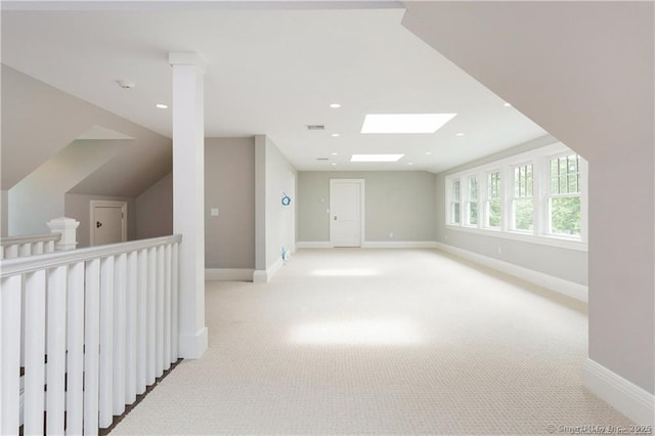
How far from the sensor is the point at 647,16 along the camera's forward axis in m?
1.25

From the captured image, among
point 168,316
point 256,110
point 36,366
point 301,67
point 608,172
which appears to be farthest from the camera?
point 256,110

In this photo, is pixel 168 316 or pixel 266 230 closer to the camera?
pixel 168 316

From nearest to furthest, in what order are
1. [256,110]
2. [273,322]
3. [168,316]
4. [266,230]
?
[168,316] < [273,322] < [256,110] < [266,230]

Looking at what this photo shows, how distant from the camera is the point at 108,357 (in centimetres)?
181

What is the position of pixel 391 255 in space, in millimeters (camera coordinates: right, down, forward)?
(1526, 891, 8602)

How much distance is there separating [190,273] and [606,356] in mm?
2649

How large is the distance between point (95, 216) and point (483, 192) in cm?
720

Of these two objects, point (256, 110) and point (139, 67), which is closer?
point (139, 67)

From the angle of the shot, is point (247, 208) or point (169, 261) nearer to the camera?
point (169, 261)

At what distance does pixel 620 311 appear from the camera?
1878 mm

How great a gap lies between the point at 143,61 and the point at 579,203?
5.11 meters

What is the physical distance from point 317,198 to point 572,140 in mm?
8354

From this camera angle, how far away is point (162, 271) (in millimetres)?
2348

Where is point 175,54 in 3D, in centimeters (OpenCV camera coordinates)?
(-113, -122, 269)

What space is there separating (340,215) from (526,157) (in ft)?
18.1

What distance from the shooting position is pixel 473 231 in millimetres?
7742

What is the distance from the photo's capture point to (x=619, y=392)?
189cm

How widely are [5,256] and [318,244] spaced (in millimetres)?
8026

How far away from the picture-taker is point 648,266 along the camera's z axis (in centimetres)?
171

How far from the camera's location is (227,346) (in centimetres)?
287

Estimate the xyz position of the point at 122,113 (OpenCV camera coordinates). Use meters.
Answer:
(-2.49, -1.27, 4.37)

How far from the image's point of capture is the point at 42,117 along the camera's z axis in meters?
3.64
